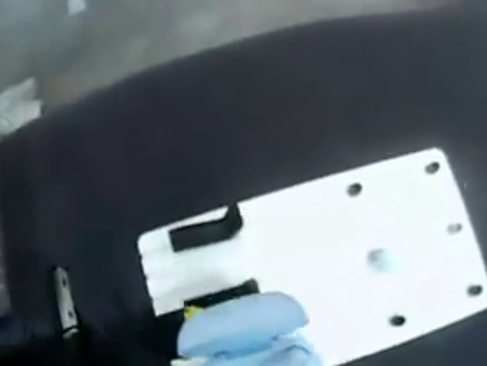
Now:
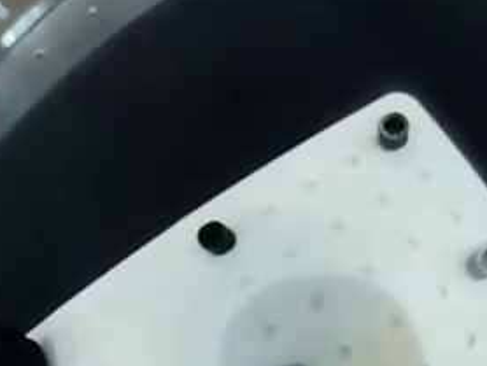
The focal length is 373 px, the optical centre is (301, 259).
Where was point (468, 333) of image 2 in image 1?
[444, 252]
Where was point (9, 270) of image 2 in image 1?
[188, 169]
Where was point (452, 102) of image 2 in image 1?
[458, 159]
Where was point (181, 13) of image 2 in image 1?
[328, 44]
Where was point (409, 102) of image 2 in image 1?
[441, 156]
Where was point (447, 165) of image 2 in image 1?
[449, 187]
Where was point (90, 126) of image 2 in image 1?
[265, 97]
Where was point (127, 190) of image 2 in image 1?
[298, 148]
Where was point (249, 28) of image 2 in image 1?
[372, 80]
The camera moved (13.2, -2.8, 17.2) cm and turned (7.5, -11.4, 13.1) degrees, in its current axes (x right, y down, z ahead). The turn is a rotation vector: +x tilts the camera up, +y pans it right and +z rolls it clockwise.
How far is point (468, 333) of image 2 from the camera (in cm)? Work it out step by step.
In image 1: (444, 252)
Lens distortion: too large to triangulate
Depth ≈ 11.8 cm
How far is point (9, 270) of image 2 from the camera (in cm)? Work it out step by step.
In image 1: (188, 169)
Lens distortion: too large to triangulate
Depth ≈ 17.9 cm
